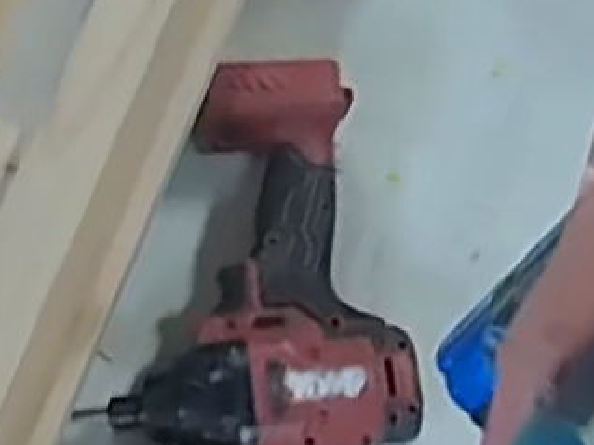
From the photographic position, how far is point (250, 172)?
0.629m

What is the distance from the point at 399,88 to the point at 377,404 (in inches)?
7.67

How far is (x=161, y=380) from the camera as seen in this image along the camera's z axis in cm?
54.9

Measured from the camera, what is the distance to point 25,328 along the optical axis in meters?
0.502

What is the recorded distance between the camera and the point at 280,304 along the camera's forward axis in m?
0.564

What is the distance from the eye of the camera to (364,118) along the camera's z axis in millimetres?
640

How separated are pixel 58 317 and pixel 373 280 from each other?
18.4cm

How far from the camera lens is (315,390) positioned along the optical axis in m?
0.540

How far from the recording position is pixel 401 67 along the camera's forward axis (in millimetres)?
654

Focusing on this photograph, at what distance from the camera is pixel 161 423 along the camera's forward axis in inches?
21.70

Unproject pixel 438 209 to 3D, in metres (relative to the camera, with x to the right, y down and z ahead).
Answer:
(0.077, -0.007, 0.642)

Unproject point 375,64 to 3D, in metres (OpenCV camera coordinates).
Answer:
(0.043, -0.089, 0.651)

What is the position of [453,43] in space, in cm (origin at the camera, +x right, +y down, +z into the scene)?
(8.7, -10.1, 66.0)

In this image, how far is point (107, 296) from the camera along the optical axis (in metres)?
0.529

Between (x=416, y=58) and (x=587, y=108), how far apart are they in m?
0.100
